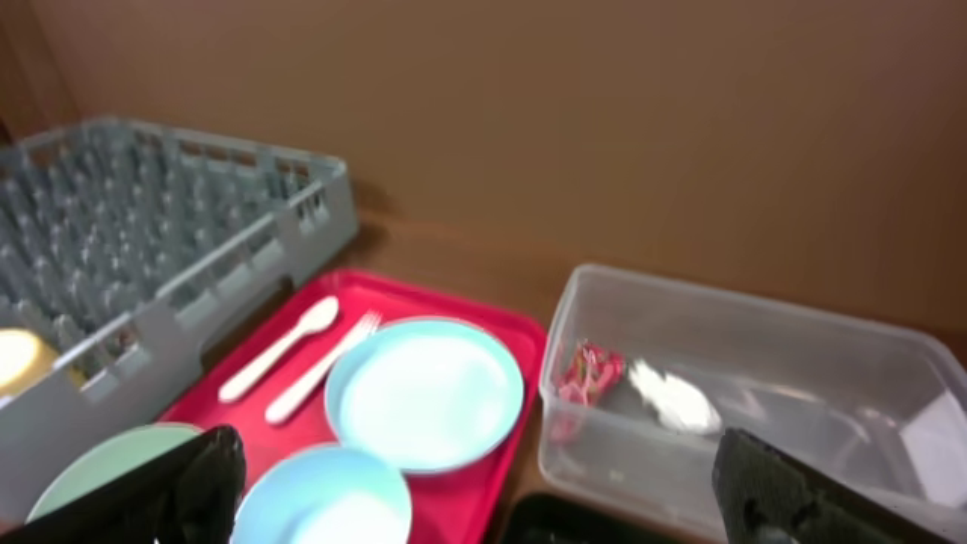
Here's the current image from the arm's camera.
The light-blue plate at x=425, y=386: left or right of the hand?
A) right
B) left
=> B
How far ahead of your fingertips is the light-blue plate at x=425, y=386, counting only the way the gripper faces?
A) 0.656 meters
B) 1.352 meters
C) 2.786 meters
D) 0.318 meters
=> D
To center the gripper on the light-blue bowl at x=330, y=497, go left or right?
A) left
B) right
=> A
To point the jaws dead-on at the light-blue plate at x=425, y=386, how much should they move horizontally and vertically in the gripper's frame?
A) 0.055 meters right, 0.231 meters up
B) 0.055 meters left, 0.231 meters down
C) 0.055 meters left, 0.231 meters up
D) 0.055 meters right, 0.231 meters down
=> B
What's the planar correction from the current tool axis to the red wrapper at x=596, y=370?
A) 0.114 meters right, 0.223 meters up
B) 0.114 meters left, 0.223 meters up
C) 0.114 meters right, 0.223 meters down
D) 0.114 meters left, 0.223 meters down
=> C
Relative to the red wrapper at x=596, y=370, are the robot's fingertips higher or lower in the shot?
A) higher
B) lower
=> B
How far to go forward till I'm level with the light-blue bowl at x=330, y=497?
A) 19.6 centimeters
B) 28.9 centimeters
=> A
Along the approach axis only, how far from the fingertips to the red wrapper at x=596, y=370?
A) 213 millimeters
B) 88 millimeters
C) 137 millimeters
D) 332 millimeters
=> D
